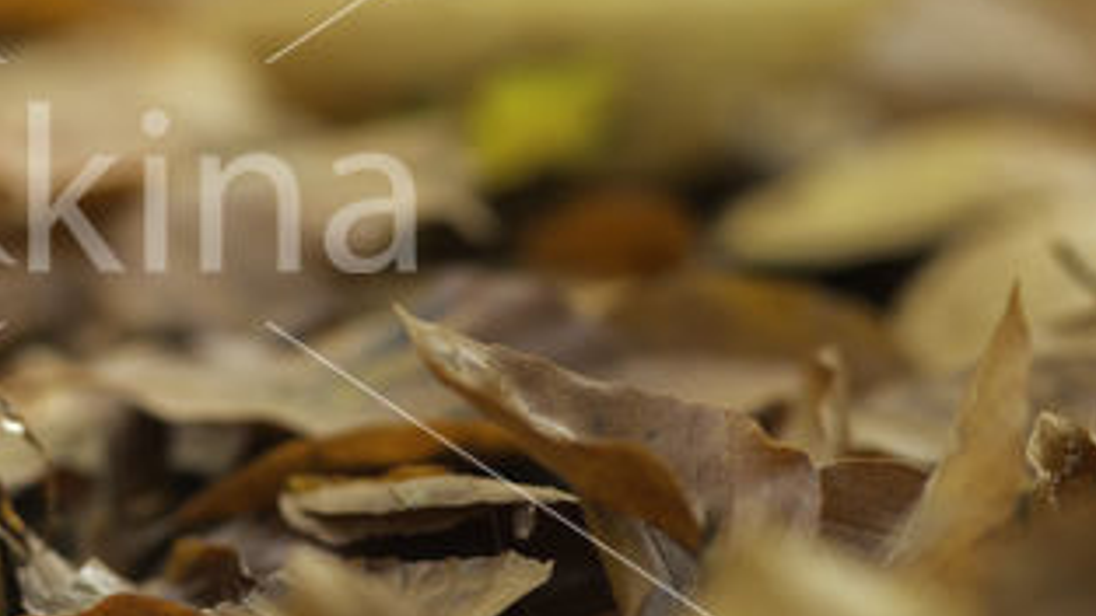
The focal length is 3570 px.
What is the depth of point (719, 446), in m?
0.34
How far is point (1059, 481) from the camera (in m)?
0.33
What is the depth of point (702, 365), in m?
0.42
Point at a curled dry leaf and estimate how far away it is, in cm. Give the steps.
Pixel: (628, 442)
Edge pixels: (411, 337), (817, 516)
Size in the image = √((817 - 411)² + (516 - 337)²) = 444 px
Actual size ≈ 4.2 cm
Distance = focal length · actual size / size in the image = 3570 · 4.2 / 444 = 33.8 cm
